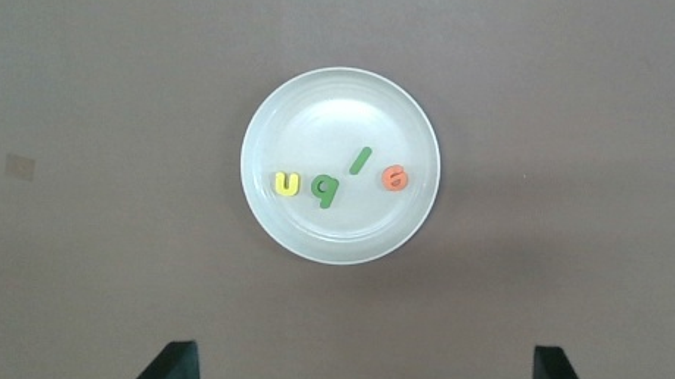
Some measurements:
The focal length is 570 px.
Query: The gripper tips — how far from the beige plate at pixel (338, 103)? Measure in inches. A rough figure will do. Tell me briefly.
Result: Measured at the fingertips, my distance to the beige plate at pixel (338, 103) is 17 inches.
